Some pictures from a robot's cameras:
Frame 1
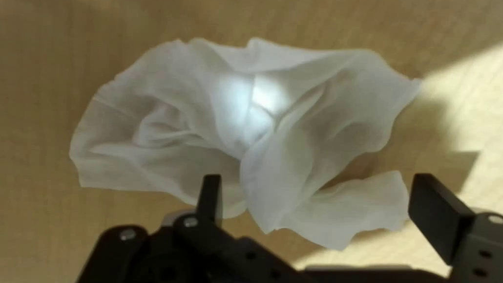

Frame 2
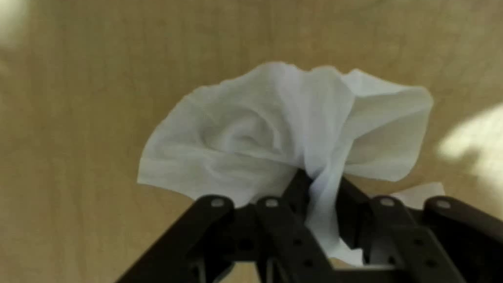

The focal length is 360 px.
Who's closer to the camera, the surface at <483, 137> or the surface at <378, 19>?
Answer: surface at <378, 19>
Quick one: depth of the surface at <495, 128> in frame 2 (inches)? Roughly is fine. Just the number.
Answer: 6
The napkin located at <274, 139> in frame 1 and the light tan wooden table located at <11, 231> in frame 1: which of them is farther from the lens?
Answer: light tan wooden table
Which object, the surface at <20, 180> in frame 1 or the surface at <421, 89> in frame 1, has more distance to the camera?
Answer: surface at <20, 180> in frame 1
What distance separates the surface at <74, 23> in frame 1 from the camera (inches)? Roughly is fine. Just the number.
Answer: 5
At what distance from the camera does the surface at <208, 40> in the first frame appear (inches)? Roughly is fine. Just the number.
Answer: 5
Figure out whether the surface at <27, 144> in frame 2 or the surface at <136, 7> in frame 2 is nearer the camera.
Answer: surface at <136, 7> in frame 2
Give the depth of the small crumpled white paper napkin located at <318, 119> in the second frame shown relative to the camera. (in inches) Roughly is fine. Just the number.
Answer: 6
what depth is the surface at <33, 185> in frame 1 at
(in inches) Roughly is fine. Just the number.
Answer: 7
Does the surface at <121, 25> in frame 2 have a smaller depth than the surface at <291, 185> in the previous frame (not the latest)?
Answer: Yep
